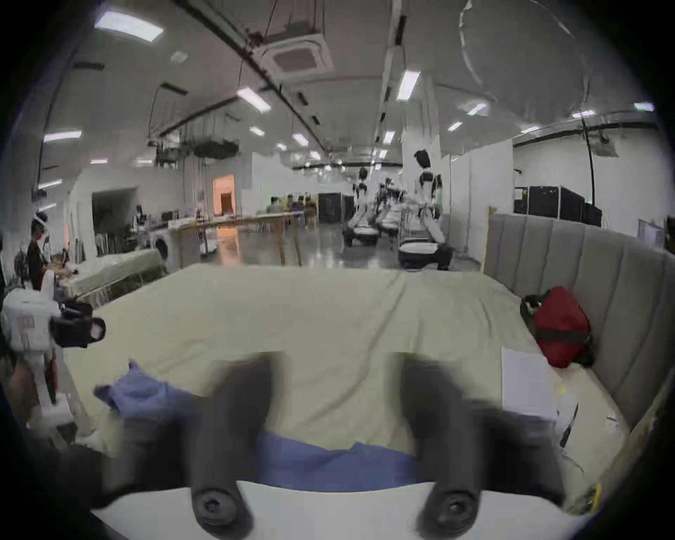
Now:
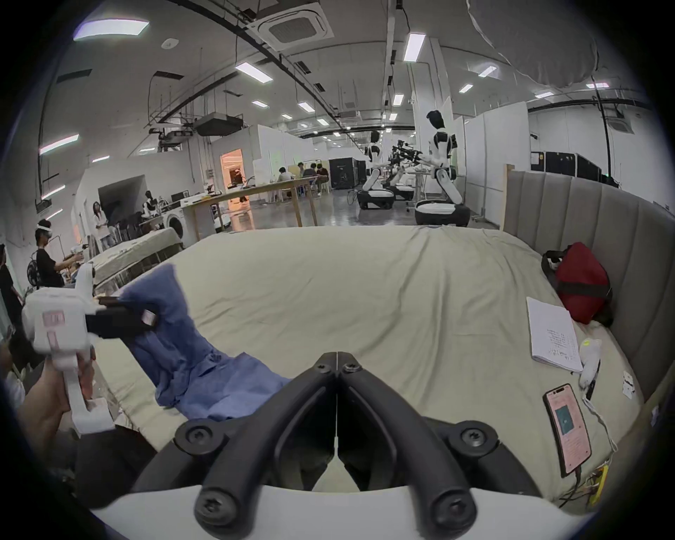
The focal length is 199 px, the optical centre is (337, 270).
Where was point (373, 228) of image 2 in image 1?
[353, 271]
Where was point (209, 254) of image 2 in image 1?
[189, 285]
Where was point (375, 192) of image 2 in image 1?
[360, 229]
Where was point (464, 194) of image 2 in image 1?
[448, 232]
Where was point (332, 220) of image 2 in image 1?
[317, 254]
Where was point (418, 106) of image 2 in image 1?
[407, 144]
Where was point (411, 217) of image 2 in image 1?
[394, 255]
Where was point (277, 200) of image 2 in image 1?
[264, 231]
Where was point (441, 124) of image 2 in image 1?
[427, 164]
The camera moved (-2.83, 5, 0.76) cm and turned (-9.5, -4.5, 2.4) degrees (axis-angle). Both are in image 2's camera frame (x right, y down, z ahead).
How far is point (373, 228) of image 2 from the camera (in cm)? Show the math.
In image 1: (353, 271)
Lens distortion: small
Corrected for the turn = (353, 271) rotated by (9.5, 4.5, -2.4) degrees = (369, 237)
Parallax in y = 237 − 228 = 9 px, too small to triangulate
Depth by eye ≈ 103.5 cm
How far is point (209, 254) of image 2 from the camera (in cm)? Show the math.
In image 1: (189, 285)
Lens distortion: too large to triangulate
Depth by eye ≈ 95.3 cm
